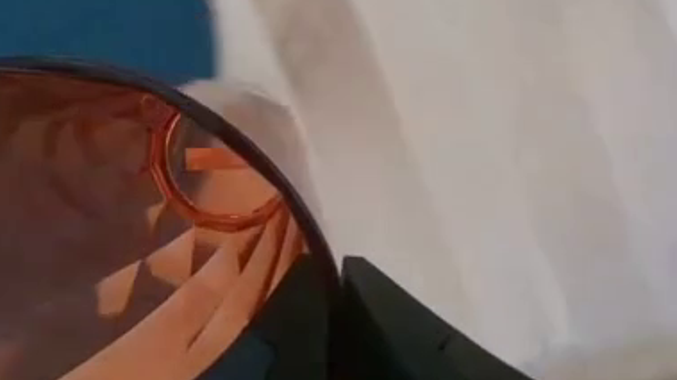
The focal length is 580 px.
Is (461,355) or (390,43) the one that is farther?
(390,43)

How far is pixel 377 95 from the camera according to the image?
12.91 inches

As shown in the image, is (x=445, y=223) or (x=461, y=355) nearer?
(x=461, y=355)

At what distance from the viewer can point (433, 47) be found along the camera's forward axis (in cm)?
32.6

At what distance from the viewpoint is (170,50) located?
314mm

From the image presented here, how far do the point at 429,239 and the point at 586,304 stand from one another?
3.98 inches

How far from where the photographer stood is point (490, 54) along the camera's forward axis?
32.9cm

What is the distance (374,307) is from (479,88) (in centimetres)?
26.9

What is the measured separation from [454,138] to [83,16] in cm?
21.9

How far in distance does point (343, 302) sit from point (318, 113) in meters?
0.242

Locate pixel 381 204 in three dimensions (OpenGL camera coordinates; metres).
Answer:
(0.024, -0.008, -0.337)

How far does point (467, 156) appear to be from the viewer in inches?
13.25

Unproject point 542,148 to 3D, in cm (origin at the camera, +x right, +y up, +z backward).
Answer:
(11.4, 2.3, -33.9)

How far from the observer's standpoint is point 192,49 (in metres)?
0.315

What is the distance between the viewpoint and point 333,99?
1.071ft

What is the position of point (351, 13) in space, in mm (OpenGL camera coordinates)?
(6, 97, -320)

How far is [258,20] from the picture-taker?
1.039 ft

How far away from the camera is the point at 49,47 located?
0.308 meters

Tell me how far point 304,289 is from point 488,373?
0.031 meters

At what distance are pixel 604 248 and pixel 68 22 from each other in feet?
1.089

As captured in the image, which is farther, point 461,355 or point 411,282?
point 411,282
